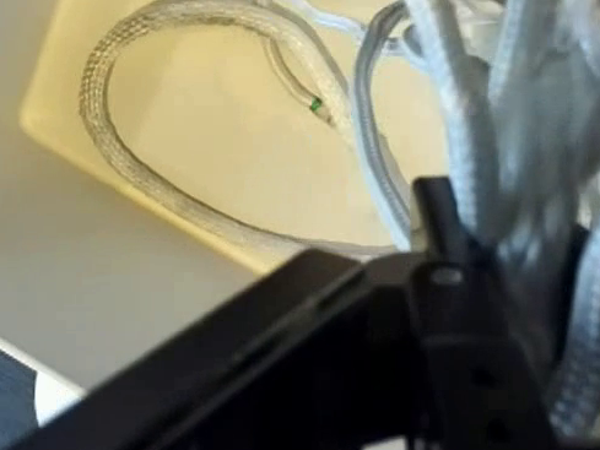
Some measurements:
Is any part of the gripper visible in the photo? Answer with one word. Yes
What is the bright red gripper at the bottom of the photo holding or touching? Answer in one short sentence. The gripper is black, not red, and it is at a bunch of pale braided cables.
Estimate how far from the lens the point at (196,10) is. (Unit: millimetres) Answer in a sentence. The depth at the point at (196,10) is 530 mm.
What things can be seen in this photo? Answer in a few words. Braided cables, a yellowish bin, a black gripper
